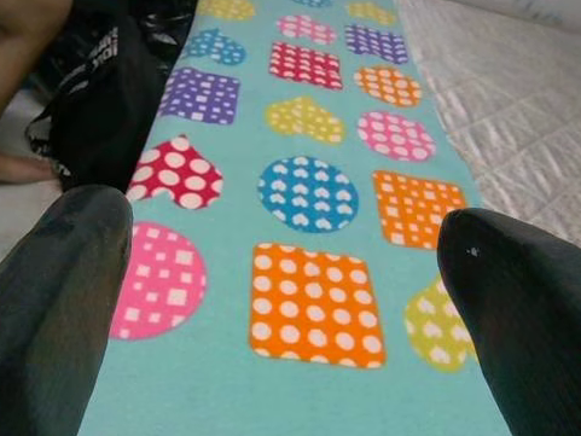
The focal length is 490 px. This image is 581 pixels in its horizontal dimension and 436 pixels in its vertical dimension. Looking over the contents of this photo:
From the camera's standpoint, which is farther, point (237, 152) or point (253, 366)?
point (237, 152)

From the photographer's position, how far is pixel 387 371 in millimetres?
488

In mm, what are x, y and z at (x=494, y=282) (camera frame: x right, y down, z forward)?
(34, 10, 85)

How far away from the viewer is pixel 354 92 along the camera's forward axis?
86.7 centimetres

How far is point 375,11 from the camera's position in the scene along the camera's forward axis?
1.169 metres

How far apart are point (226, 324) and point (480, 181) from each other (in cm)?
48.8

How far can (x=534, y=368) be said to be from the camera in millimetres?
74

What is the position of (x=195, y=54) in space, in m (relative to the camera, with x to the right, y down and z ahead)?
(-0.163, -0.278, 0.821)

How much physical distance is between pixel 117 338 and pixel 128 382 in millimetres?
42

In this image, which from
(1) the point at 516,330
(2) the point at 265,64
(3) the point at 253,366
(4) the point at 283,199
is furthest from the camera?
(2) the point at 265,64

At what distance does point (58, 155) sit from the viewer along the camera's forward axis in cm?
105.9

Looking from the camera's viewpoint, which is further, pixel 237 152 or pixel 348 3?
pixel 348 3

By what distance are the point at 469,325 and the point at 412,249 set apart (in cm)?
53.9

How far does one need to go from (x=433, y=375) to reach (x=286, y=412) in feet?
0.514

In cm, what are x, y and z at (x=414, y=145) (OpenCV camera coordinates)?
(19.7, -11.5, 79.5)

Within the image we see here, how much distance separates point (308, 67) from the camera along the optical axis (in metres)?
0.890

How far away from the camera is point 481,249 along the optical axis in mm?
90

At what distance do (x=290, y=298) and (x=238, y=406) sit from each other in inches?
5.05

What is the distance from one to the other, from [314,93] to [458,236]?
761 mm

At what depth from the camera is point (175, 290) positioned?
1.598ft

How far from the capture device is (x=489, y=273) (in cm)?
8.6

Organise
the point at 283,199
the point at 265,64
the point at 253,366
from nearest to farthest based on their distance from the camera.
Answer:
the point at 253,366
the point at 283,199
the point at 265,64
